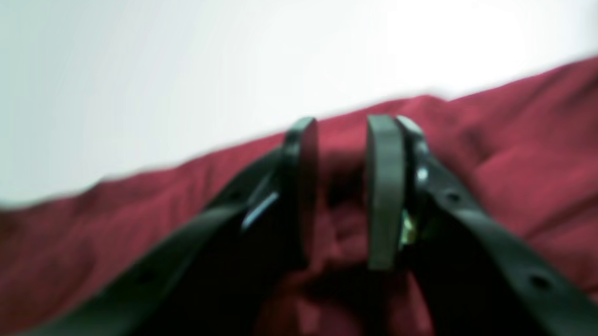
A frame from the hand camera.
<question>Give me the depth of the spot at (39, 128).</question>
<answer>About 7.5 in.</answer>
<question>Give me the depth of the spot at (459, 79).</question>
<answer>About 7.1 in.</answer>
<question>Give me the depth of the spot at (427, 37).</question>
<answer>About 7.5 in.</answer>
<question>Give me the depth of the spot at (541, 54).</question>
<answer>About 7.2 in.</answer>
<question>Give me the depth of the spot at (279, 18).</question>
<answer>About 7.9 in.</answer>
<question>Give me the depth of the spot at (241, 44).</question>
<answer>About 7.8 in.</answer>
